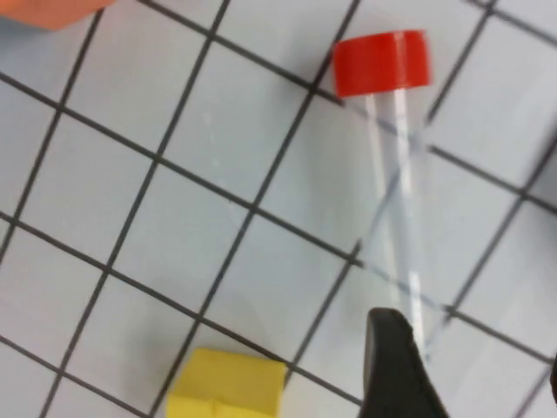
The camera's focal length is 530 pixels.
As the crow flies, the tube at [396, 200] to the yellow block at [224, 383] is 0.088m.
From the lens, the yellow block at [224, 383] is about 0.186m away.
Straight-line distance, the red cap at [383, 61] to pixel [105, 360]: 0.152m.
